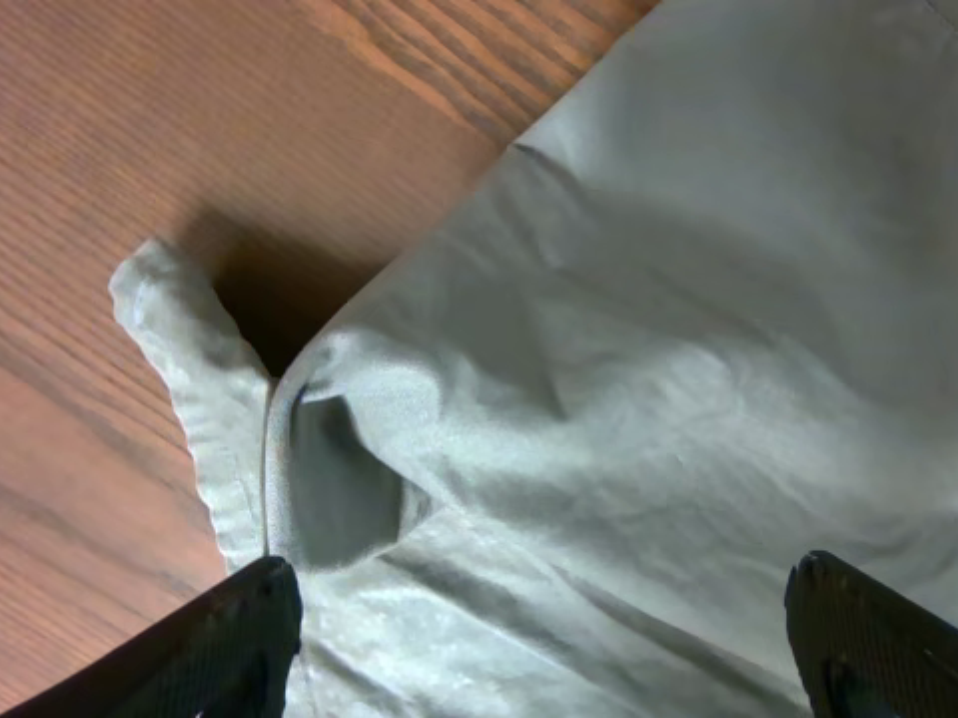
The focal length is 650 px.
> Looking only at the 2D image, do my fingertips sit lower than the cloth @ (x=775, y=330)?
Yes.
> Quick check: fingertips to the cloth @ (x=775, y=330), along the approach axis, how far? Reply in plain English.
Only counting the approach direction, the cloth is forward of the fingertip plane by 15 cm.
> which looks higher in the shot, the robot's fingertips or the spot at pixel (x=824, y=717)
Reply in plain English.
The robot's fingertips are higher in the shot.
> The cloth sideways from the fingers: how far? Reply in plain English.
The left/right gap between the gripper fingers and the cloth measures 9 cm to the right.
